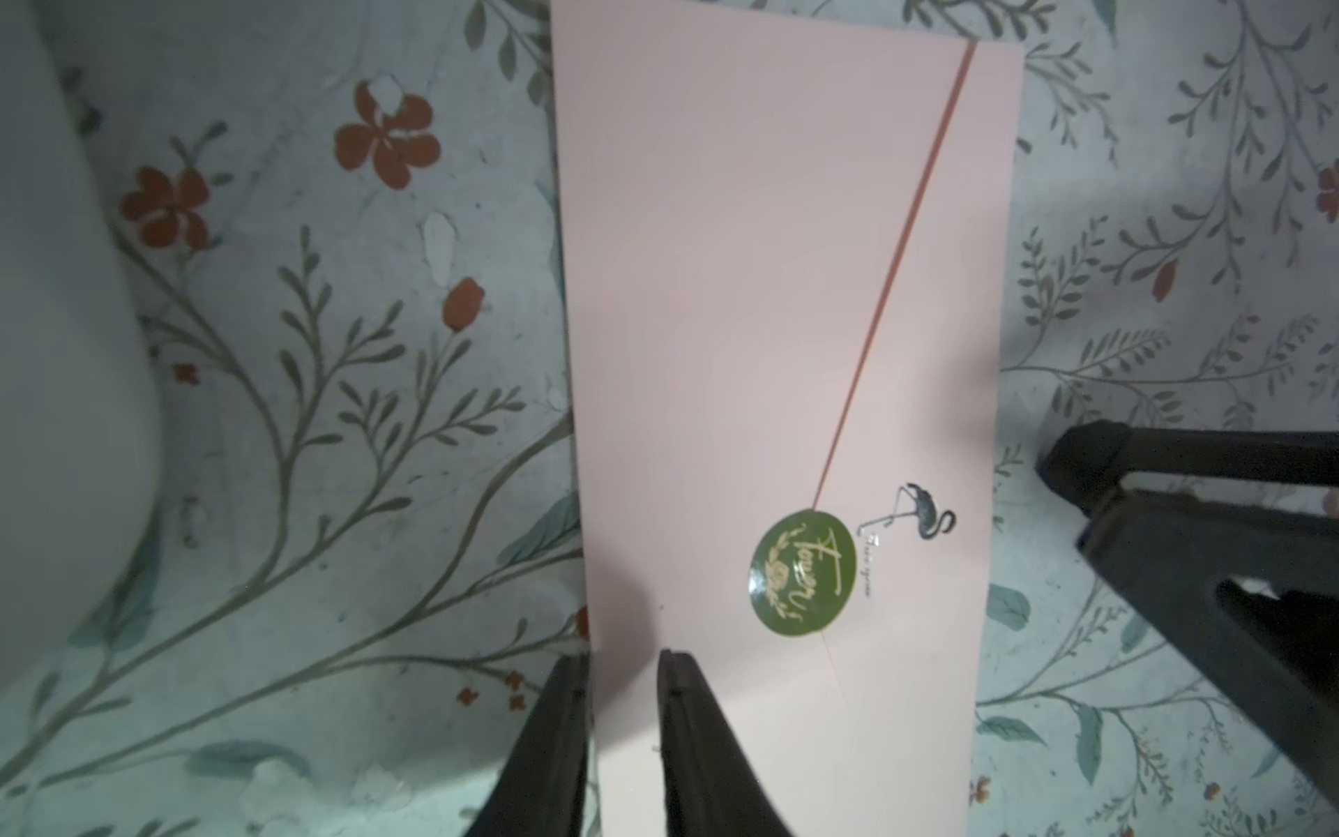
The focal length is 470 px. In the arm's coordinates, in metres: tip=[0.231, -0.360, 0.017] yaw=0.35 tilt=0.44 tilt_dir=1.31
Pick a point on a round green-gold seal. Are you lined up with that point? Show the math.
Round green-gold seal: pixel (802, 570)
Where the gripper would land: (632, 665)
Offset right in the picture ≈ 0.041 m
Offset up in the picture ≈ 0.015 m
Picture right, in the arm's axes = (cos(yaw), sin(yaw)) = (cos(0.35), sin(0.35)) = (0.939, 0.343)
Picture up, in the arm's axes = (-sin(yaw), cos(yaw)) = (-0.343, 0.939)
Move = offset right × picture right + offset up × picture up = 0.041 × (0.939, 0.343) + 0.015 × (-0.343, 0.939) = (0.033, 0.028) m
New position = tip + move = (0.231, -0.360) + (0.033, 0.028) = (0.264, -0.332) m
Length of the move = √(0.033² + 0.028²) = 0.043 m
Lined up (within 0.02 m)? 0.043 ≥ 0.02, so no
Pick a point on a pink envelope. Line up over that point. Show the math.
Pink envelope: pixel (788, 158)
Where the gripper would land: (632, 665)
Offset right in the picture ≈ 0.033 m
Offset up in the picture ≈ 0.099 m
Picture right, in the arm's axes = (cos(yaw), sin(yaw)) = (cos(0.35), sin(0.35)) = (0.939, 0.343)
Picture up, in the arm's axes = (-sin(yaw), cos(yaw)) = (-0.343, 0.939)
Move = offset right × picture right + offset up × picture up = 0.033 × (0.939, 0.343) + 0.099 × (-0.343, 0.939) = (-0.003, 0.104) m
New position = tip + move = (0.231, -0.360) + (-0.003, 0.104) = (0.228, -0.256) m
Length of the move = √((-0.003)² + 0.104²) = 0.104 m
Lined up before the move (within 0.02 m)? 0.104 ≥ 0.02, so no
